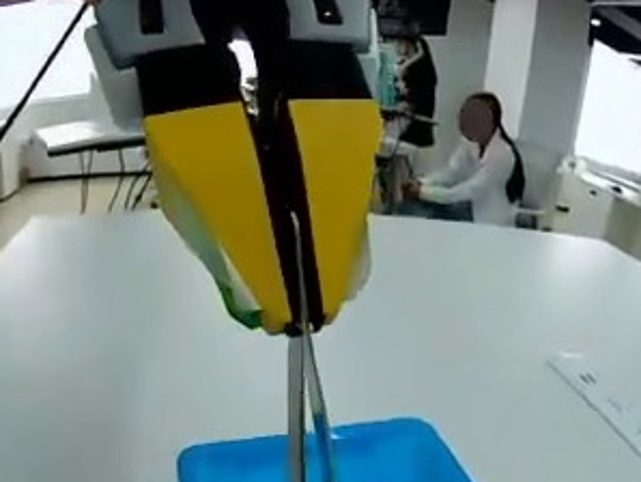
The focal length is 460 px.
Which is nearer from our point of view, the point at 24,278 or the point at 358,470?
the point at 358,470

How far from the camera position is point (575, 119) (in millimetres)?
3946

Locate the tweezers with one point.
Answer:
(297, 457)

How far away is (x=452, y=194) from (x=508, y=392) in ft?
6.36

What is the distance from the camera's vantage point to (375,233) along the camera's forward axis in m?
0.69

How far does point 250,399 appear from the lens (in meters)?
0.29

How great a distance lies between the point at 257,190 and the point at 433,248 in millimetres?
598

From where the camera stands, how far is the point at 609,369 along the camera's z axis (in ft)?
1.24

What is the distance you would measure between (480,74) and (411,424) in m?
4.92

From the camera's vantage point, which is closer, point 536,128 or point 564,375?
point 564,375

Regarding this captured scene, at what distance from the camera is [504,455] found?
0.26 metres

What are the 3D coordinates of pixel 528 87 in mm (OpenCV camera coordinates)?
(1857, -1494, 3726)

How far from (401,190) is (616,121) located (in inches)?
153.33

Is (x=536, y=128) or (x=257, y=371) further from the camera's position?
(x=536, y=128)

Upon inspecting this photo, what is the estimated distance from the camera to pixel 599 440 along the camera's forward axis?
0.28 metres

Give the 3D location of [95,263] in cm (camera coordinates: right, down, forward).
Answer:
(-25.8, 1.6, 48.1)

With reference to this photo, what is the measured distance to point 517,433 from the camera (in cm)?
28.0

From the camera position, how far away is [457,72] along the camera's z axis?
172.54 inches
